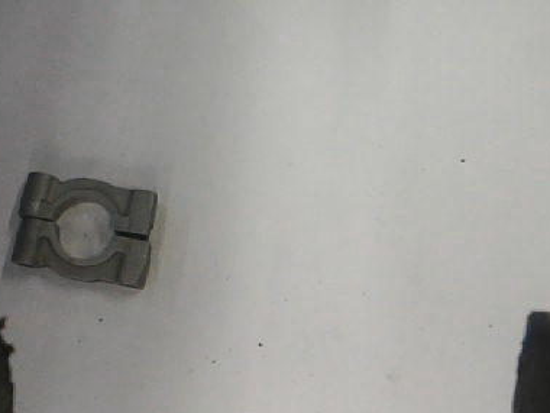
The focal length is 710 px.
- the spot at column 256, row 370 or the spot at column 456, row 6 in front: the spot at column 256, row 370
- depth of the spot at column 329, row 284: 0.30 m
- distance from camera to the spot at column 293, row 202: 0.30 m
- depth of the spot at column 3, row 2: 0.31 m
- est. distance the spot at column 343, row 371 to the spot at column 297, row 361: 0.02 m
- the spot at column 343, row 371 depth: 0.29 m
